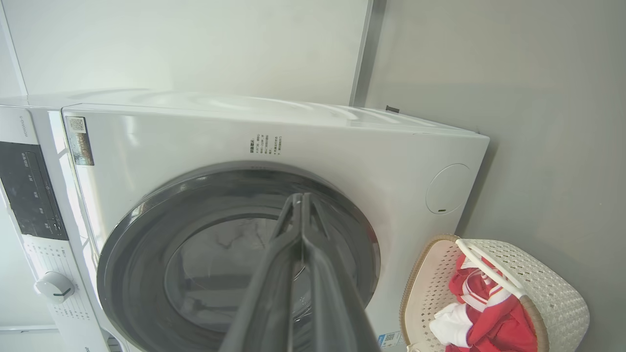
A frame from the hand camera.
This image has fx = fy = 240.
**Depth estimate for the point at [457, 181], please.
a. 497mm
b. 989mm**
a

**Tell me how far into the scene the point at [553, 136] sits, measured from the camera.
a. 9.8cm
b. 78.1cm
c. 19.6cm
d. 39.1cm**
d

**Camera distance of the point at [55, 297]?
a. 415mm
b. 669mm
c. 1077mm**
a

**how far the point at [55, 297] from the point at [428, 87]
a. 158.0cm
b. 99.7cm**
b

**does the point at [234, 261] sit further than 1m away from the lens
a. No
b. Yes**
a

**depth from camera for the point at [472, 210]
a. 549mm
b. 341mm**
a

